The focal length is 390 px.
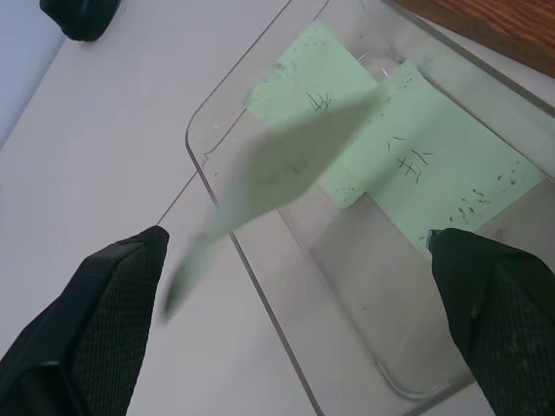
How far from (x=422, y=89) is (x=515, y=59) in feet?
0.11

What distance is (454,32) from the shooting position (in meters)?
0.16

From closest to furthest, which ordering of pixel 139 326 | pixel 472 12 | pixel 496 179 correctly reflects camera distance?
pixel 139 326
pixel 496 179
pixel 472 12

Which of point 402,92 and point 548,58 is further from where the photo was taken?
point 402,92

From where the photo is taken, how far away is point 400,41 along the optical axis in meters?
0.17

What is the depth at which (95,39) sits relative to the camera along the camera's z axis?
16.12 inches

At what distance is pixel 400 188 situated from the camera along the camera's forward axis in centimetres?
15.7

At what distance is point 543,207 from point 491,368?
0.255 ft

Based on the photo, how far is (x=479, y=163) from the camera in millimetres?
140

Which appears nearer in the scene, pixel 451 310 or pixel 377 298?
pixel 451 310

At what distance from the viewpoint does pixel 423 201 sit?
0.15 m

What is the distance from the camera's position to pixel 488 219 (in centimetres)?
13.3

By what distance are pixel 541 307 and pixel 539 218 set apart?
7.7cm

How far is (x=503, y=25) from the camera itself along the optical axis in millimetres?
148

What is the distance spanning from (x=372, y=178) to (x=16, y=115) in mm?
521

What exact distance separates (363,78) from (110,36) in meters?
0.32

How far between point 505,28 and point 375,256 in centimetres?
10.1

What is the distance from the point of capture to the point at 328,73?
18.9 cm

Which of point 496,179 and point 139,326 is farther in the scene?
point 496,179

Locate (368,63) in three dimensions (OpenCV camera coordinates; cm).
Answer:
(4.2, -6.8, 18.1)

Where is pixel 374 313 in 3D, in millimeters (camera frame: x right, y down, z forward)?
(38, 42, 151)

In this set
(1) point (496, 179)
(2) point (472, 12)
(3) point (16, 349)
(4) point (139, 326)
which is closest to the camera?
(3) point (16, 349)

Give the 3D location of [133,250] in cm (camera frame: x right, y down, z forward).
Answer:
(-3.0, 0.9, 7.9)
